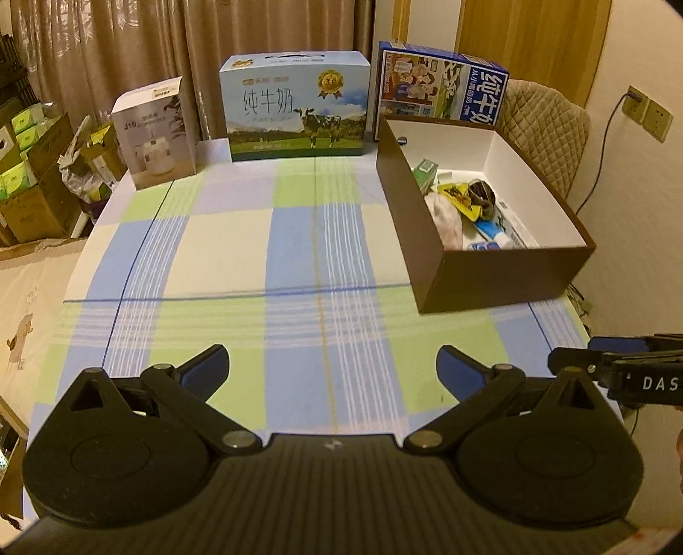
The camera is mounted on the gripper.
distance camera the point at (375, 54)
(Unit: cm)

116.0 cm

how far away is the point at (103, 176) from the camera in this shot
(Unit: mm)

878 mm

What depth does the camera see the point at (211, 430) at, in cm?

6.2 cm

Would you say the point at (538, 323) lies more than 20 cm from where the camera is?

Yes

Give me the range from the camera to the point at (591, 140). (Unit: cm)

67.6 cm

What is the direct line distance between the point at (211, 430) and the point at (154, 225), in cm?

51.6 cm

